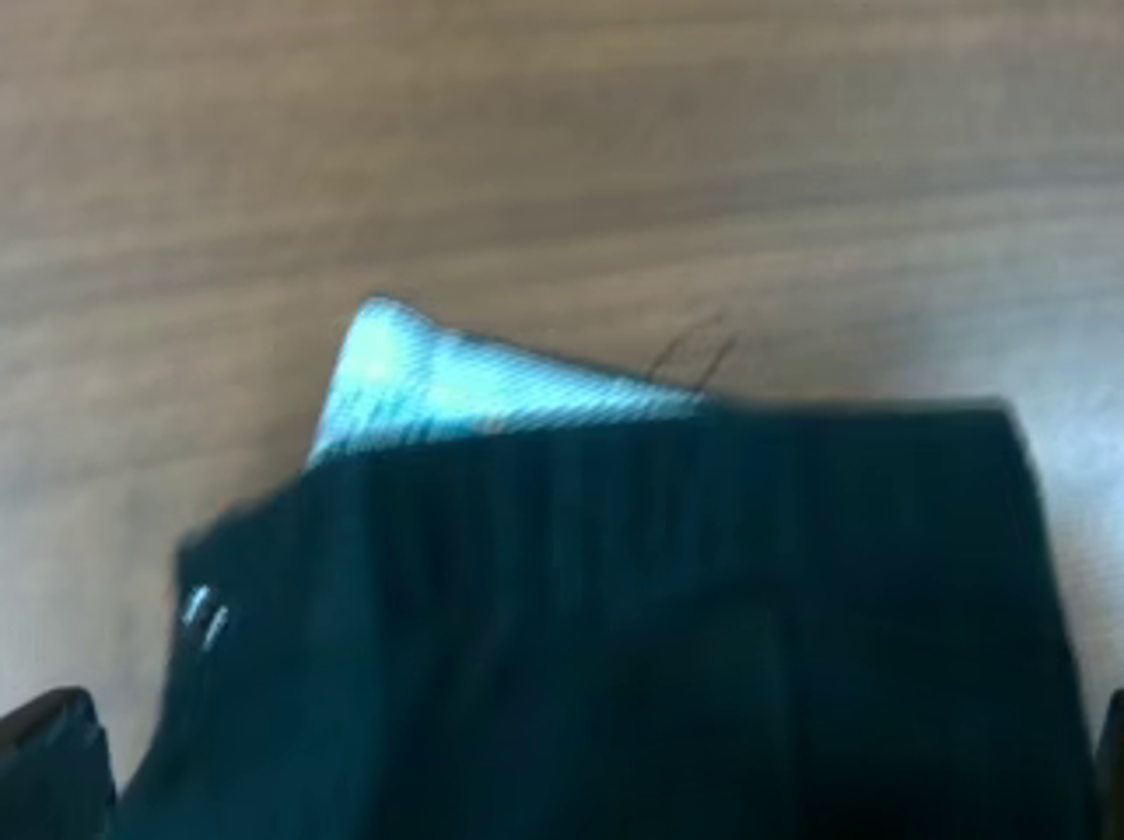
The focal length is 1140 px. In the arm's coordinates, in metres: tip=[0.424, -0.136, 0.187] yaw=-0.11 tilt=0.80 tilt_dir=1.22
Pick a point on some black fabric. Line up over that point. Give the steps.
Black fabric: pixel (628, 712)
Spot straight below the gripper: (409, 728)
Error right in the picture: about 0.056 m
Error up in the picture: about 0.005 m
Picture right, in the arm's axes = (cos(yaw), sin(yaw)) = (cos(-0.11), sin(-0.11)) = (0.994, -0.110)
Picture up, in the arm's axes = (-sin(yaw), cos(yaw)) = (0.110, 0.994)
Move = error right * picture right + error up * picture up = 0.056 * (0.994, -0.110) + 0.005 * (0.110, 0.994) = (0.056, -0.001) m
Goal = tip + move = (0.424, -0.136) + (0.056, -0.001) = (0.480, -0.137) m
Length of the move = sqrt(0.056^2 + (-0.001)^2) = 0.056 m
Already lined up (within 0.02 m)? 0.056 >= 0.02, so no
